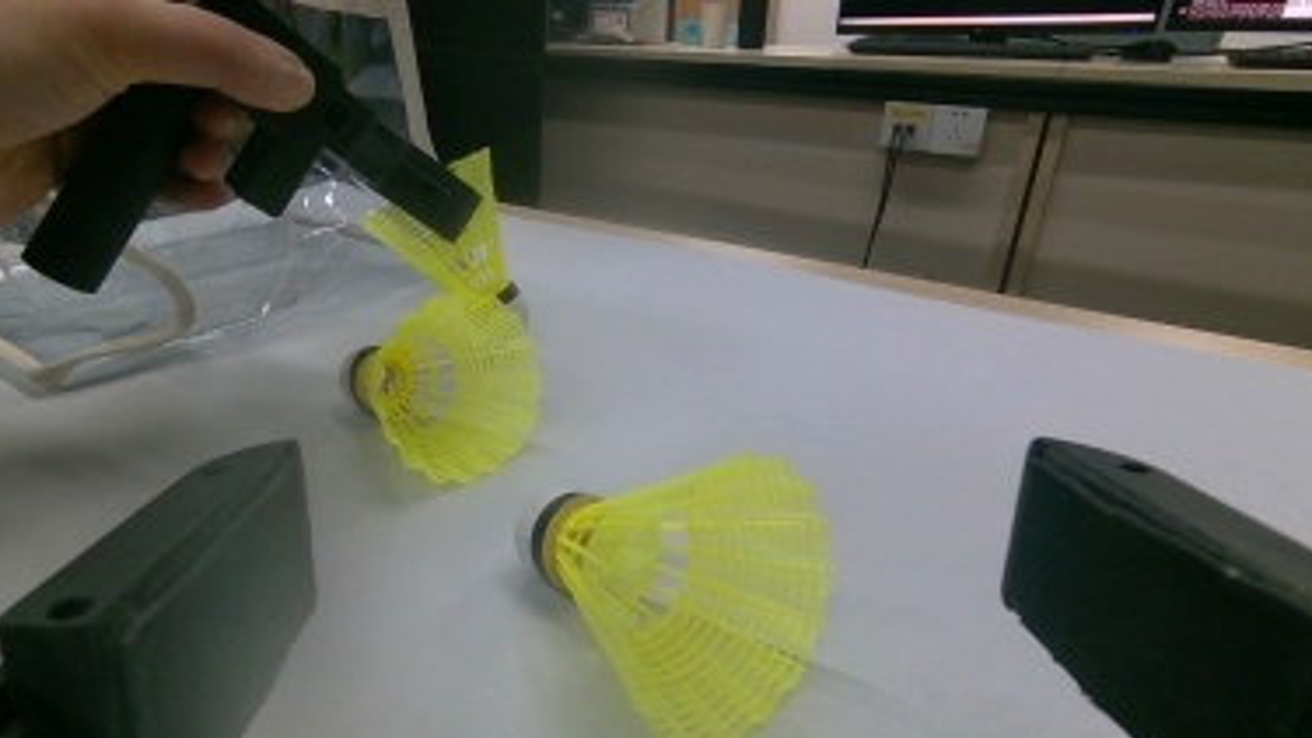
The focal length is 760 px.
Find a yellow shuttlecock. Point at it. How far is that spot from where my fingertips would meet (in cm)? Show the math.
Where the fingertips would meet: at (649, 477), depth ≈ 11.2 cm
Yellow shuttlecock: at (690, 561), depth ≈ 20.2 cm
Ahead = object depth - fingertip depth = 20.2 - 11.2 = 9.0 cm
Right of the fingertips ≈ 1.8 cm
Down from the fingertips ≈ 2.9 cm
Straight-line distance = √(ahead² + right² + down²) = √(9.0² + 1.8² + 2.9²) = 9.6 cm
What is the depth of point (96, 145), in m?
0.25
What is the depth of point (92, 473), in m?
0.26
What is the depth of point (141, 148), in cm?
25.1
